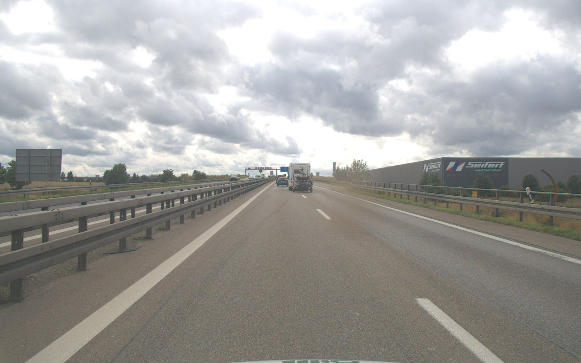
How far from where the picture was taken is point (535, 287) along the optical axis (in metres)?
6.97

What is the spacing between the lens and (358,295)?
21.1ft

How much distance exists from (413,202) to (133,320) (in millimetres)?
26916

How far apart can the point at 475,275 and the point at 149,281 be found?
505cm

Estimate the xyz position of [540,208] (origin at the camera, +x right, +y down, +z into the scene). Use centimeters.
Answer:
(833, 96, 1656)

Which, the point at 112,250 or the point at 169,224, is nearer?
the point at 112,250

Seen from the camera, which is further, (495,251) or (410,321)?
(495,251)

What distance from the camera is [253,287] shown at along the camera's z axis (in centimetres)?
679

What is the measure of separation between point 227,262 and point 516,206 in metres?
13.4

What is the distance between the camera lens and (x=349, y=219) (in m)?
17.7

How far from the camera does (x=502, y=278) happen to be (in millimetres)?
7551

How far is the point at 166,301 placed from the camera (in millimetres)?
6030

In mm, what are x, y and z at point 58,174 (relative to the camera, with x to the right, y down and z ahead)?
(-21475, -355, 44402)

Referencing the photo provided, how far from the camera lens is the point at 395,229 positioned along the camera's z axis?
1473cm

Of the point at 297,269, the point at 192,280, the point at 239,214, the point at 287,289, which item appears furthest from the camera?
the point at 239,214

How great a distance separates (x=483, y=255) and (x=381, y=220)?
7812mm

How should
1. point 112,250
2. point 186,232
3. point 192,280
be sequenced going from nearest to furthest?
1. point 192,280
2. point 112,250
3. point 186,232

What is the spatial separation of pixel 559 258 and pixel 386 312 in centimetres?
569

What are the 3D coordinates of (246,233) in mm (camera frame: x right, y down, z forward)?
(-1319, 1411, 13156)

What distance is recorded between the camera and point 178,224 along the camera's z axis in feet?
50.2

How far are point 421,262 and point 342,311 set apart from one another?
3869 mm

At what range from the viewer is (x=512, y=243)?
1159 centimetres

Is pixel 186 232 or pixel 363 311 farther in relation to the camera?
pixel 186 232
